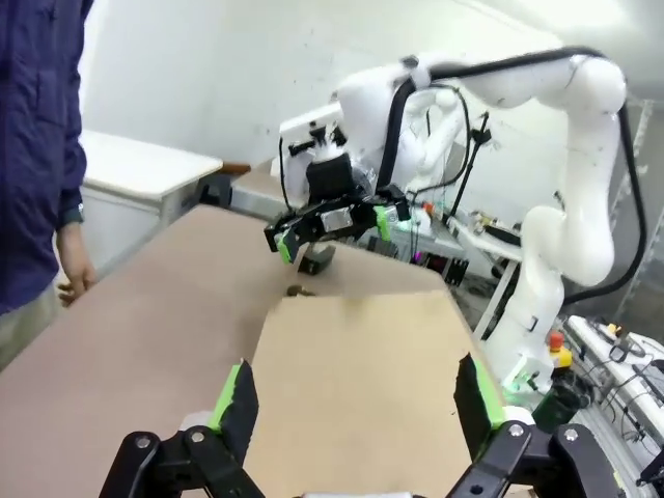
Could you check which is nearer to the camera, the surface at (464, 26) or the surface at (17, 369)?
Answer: surface at (17, 369)
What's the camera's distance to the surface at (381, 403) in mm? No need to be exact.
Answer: 258
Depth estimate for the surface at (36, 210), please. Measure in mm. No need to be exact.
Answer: 350
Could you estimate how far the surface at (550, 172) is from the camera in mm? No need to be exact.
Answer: 3073
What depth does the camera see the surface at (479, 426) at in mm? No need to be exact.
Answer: 118
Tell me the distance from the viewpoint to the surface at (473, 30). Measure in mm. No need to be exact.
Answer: 2575
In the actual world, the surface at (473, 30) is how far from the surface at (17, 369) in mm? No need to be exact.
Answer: 3380
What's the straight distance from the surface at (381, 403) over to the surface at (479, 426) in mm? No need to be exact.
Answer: 148
